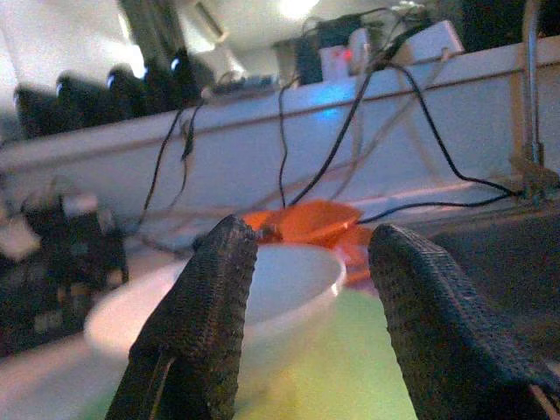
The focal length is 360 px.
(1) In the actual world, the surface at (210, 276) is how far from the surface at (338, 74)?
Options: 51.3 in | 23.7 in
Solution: 23.7 in
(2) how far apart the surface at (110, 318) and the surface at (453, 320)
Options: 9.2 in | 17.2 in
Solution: 9.2 in
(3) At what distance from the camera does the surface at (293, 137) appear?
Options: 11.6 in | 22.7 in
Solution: 22.7 in
